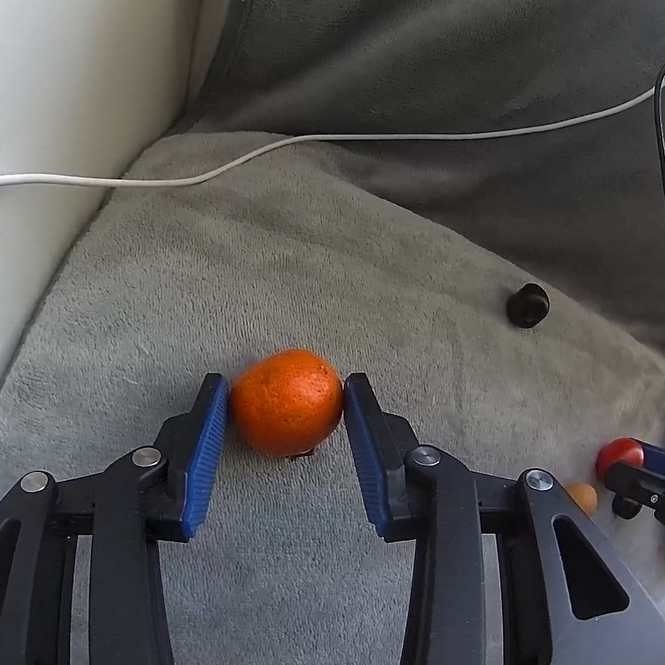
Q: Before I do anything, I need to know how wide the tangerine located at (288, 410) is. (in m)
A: roughly 0.037 meters
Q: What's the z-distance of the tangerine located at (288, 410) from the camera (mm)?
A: The camera is 108 millimeters from the tangerine located at (288, 410).
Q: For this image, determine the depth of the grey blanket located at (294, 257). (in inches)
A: About 6.4 inches from the camera.
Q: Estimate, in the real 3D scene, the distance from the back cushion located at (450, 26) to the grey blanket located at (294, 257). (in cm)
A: Straight line: 13.1 centimeters.
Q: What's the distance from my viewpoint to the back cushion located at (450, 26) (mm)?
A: 135 millimeters, roughly.
